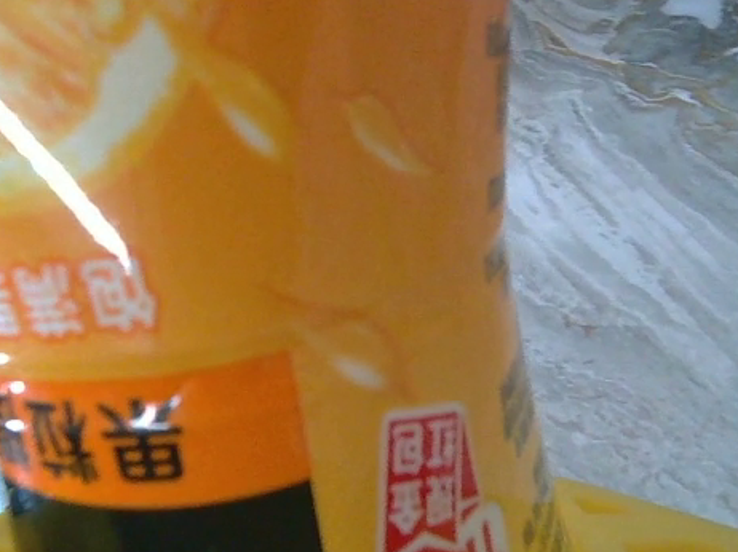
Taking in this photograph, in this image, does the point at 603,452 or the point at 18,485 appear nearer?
the point at 18,485

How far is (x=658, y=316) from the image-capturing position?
8.59 inches

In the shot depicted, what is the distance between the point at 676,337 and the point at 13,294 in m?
0.212

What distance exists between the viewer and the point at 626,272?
0.743 feet

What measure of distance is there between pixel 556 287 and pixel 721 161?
0.225 ft

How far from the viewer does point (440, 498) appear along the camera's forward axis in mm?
55

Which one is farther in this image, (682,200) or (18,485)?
(682,200)

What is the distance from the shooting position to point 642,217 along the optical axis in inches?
8.98

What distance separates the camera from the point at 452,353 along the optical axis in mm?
57

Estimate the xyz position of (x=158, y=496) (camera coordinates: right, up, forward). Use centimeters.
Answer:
(-1.6, -1.7, 4.8)

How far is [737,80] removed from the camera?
22.3 cm

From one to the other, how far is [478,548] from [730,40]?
23.2 cm

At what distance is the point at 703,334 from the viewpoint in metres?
0.210

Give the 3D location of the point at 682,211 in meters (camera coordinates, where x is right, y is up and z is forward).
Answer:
(0.108, 0.022, 0.222)

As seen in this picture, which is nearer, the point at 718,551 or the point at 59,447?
the point at 59,447

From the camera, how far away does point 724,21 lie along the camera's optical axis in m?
0.229

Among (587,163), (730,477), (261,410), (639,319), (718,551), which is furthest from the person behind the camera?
(587,163)

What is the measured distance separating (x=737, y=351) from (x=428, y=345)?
0.186 meters

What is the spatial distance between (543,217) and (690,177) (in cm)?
5.1

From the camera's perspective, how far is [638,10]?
246 millimetres

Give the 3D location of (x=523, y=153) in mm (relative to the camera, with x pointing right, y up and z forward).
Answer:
(62, 49, 257)

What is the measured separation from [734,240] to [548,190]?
6.5cm

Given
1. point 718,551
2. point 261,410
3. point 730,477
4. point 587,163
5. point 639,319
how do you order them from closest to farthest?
1. point 261,410
2. point 718,551
3. point 730,477
4. point 639,319
5. point 587,163
